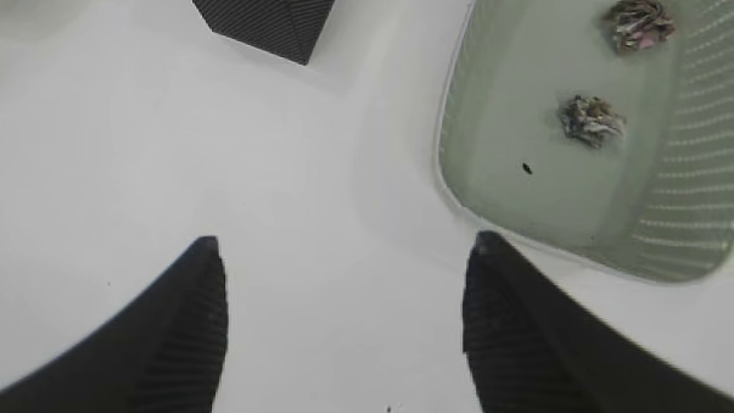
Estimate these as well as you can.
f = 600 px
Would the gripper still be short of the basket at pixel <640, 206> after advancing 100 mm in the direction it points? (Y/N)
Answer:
Y.
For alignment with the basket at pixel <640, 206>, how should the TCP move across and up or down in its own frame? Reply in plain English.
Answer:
The in-plane displacement from the gripper axis to the basket at pixel <640, 206> amounts to 7 in right and 5 in down.
